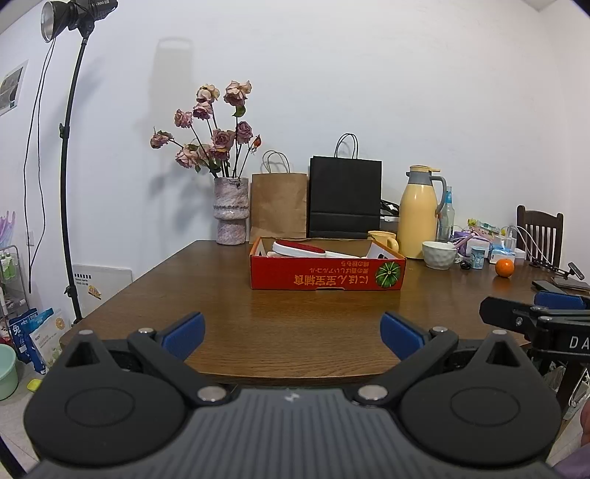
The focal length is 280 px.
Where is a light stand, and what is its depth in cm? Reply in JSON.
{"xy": [64, 165], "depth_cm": 67.2}
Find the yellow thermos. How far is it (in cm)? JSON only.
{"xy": [419, 212], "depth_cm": 82.8}
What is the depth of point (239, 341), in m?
0.36
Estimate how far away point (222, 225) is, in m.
0.96
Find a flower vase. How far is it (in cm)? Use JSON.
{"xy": [230, 209], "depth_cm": 93.2}
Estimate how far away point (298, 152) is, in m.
1.02
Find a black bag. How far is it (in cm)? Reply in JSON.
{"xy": [345, 196], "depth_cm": 94.5}
